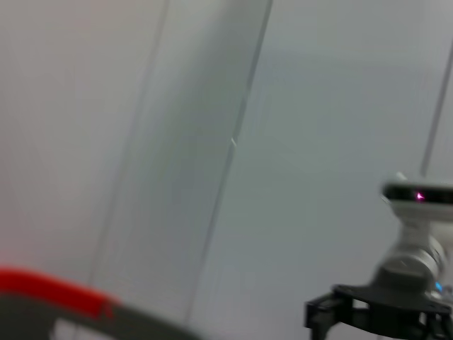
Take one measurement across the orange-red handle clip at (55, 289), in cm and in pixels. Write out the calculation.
Physical span ~ 2.4 cm
Endpoints: (52, 303), (59, 279)
Span in the image = sqrt((59 - 52)**2 + (303 - 279)**2) = 25 px
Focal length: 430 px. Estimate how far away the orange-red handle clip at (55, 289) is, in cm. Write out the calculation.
Depth = focal length * physical span / span in the image = 430 * 2.4 / 25 = 41.3 cm
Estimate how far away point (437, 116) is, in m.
0.839
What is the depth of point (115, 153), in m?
0.614
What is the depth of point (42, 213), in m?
0.509
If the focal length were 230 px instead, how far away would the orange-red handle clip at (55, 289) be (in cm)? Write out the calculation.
Depth = focal length * physical span / span in the image = 230 * 2.4 / 25 = 22.1 cm
